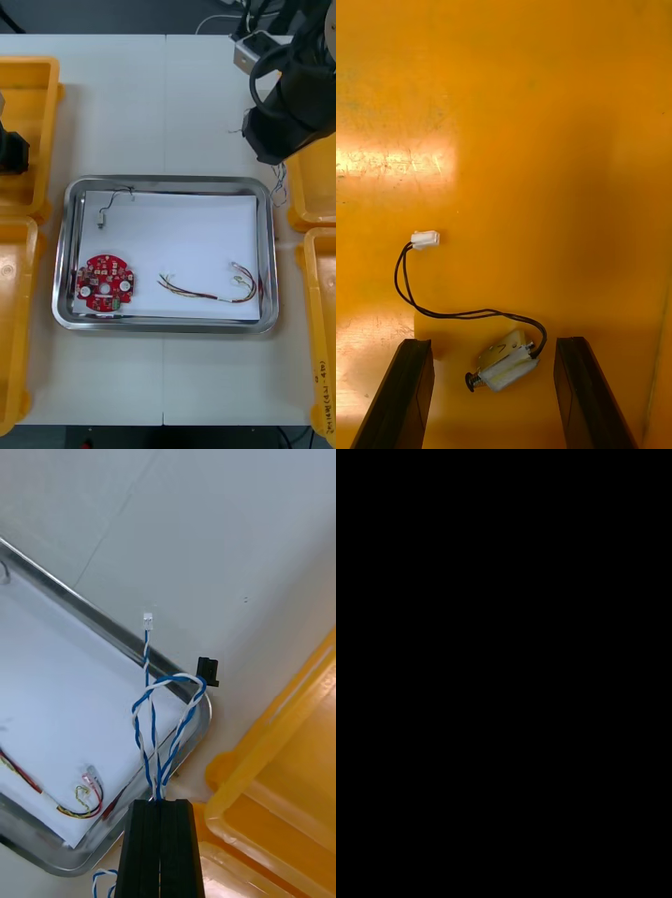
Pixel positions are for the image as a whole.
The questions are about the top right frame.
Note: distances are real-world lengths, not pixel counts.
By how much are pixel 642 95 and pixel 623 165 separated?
0.078 ft

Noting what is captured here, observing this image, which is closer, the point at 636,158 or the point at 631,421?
the point at 636,158

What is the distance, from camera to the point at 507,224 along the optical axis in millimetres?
99

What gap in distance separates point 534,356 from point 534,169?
65mm

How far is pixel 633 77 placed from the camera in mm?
91

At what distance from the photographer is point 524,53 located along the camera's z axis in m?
0.089

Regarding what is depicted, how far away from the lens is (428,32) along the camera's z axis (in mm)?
87

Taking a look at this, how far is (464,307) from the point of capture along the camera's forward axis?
104 millimetres

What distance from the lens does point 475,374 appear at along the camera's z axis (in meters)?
0.103

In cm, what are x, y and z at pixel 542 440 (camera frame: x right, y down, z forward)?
(2.0, 9.6, 11.7)

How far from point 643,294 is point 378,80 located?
122 millimetres

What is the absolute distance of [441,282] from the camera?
0.102 metres

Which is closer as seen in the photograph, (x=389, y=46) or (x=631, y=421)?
(x=389, y=46)

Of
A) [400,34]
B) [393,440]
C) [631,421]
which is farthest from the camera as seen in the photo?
[631,421]

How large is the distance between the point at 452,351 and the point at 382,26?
0.116 metres

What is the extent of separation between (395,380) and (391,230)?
0.155 ft

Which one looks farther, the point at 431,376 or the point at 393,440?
the point at 431,376

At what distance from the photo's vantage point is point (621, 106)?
0.093 m

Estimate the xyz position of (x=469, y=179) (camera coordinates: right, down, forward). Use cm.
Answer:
(-1.0, -1.3, 9.5)

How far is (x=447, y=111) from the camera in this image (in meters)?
0.091

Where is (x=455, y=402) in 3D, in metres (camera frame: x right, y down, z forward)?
(-0.017, 0.075, 0.112)

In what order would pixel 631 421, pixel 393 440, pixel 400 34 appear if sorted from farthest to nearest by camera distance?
pixel 631 421 → pixel 400 34 → pixel 393 440

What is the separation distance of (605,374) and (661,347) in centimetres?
2.5
